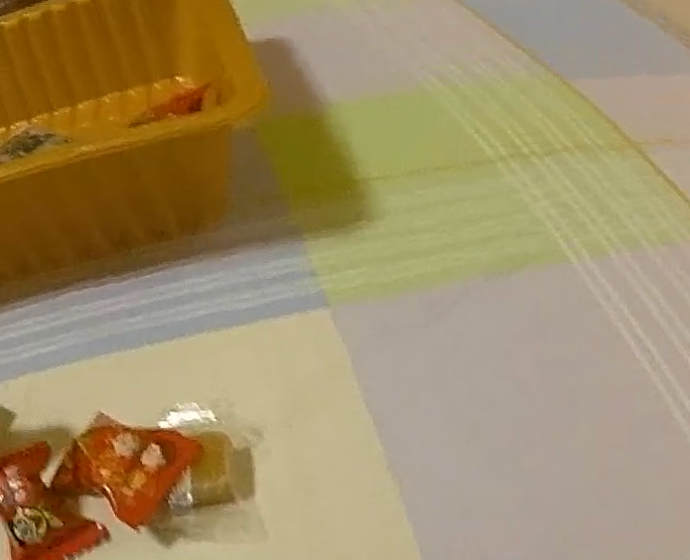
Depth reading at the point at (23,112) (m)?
0.425 m
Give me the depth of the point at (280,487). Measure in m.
0.219 m
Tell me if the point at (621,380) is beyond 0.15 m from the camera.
Yes
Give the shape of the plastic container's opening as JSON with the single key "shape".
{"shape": "rectangular with rounded corners"}
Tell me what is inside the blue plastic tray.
The tray is yellow-orange, not blue, and it holds a few small items, including a red-wrapped one.
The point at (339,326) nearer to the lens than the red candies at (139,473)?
No
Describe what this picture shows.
A yellow-orange plastic tray with a few small wrapped items inside sits on a pastel checked tablecloth, with red-wrapped pieces that look like candies and a clear-wrapped tan piece lying nearby.
